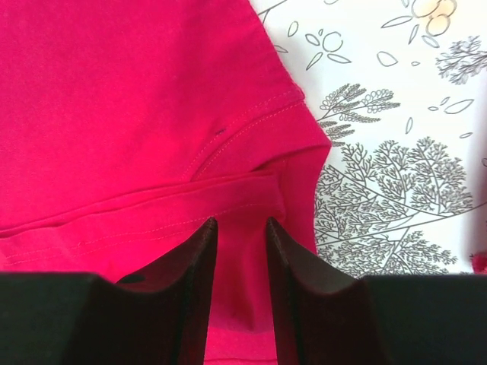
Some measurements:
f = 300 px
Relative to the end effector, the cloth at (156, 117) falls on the left.
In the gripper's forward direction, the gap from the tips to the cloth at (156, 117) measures 1.5 inches.
